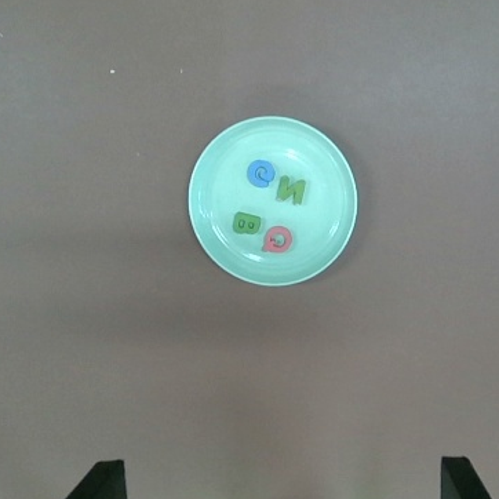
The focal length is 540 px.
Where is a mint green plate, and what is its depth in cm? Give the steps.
Pixel: (275, 199)
Edges: (272, 117), (272, 286)
Size in pixels = 286 − 117 = 169 px
Physical size ≈ 19.9 cm
Distance = focal length × physical size / size in pixels = 540 × 19.9 / 169 = 63.6 cm
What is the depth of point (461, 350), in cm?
68.7
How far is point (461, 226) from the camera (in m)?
0.650
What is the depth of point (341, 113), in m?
0.625
